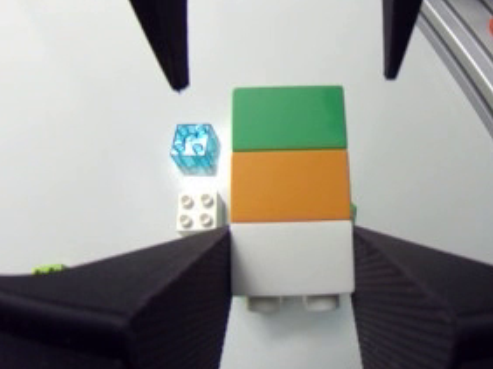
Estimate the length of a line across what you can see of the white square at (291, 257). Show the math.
Actual span ~ 1.8 cm
Edges: (291, 223), (293, 295)
Span in the image = sqrt((293 - 291)**2 + (295 - 223)**2) = 72 px
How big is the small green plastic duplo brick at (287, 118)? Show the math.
Actual span ~ 3.0 cm
Edges: (232, 119), (344, 117)
Span in the image = sqrt((344 - 232)**2 + (119 - 117)**2) = 112 px
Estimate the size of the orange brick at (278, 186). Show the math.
Actual span ~ 3.0 cm
Edges: (231, 186), (348, 186)
Span in the image = 348 - 231 = 117 px
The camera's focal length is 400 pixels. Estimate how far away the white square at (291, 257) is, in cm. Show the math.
Distance from the camera = focal length * actual span / span in the image = 400 * 1.8 / 72 = 10.0 cm
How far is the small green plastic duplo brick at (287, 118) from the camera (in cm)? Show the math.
Distance from the camera = focal length * actual span / span in the image = 400 * 3.0 / 112 = 10.7 cm
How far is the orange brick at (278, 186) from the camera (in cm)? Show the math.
Distance from the camera = focal length * actual span / span in the image = 400 * 3.0 / 117 = 10.3 cm
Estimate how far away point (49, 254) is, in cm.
29.5
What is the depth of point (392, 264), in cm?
6.6
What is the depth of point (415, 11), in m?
0.11
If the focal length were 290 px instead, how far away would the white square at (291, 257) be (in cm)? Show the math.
Distance from the camera = focal length * actual span / span in the image = 290 * 1.8 / 72 = 7.2 cm
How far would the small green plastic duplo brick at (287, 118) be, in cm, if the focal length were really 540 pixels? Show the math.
Distance from the camera = focal length * actual span / span in the image = 540 * 3.0 / 112 = 14.5 cm
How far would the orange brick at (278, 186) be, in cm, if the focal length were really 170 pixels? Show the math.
Distance from the camera = focal length * actual span / span in the image = 170 * 3.0 / 117 = 4.4 cm
